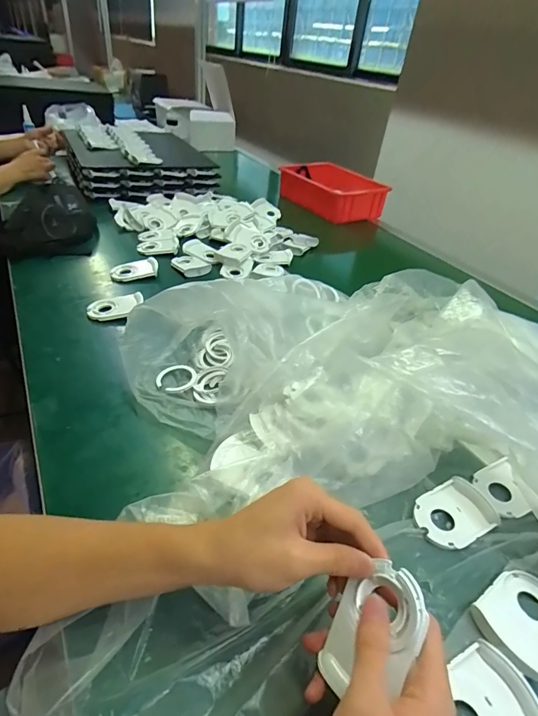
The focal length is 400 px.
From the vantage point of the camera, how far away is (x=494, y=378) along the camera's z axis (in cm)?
37.1

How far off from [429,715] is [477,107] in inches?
79.07

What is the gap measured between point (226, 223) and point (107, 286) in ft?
1.176

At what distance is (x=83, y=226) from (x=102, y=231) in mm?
86

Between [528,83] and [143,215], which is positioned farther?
[528,83]

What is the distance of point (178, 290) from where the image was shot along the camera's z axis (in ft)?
1.632

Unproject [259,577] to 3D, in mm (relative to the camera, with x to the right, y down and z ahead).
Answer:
(-6, 143, 260)

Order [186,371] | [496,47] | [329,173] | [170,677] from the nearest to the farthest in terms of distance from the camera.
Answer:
[170,677] → [186,371] → [329,173] → [496,47]

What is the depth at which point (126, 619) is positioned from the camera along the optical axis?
291 mm

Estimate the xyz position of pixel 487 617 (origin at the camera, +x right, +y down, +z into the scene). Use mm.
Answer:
(177, 211, 324)

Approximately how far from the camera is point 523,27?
4.703 feet

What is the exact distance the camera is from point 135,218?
36.90 inches

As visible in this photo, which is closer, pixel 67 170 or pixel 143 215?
pixel 143 215

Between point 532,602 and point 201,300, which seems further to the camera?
point 201,300

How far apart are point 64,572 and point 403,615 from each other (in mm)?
227

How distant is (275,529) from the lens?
0.877 ft

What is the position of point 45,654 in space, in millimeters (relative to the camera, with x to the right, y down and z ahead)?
(-163, 217, 290)

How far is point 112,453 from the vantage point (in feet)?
1.375

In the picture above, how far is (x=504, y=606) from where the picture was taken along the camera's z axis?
13.20 inches

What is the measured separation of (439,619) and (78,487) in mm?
343

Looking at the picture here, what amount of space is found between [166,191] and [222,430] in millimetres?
918

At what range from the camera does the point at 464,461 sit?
0.462 metres

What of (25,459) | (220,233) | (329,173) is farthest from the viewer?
(329,173)
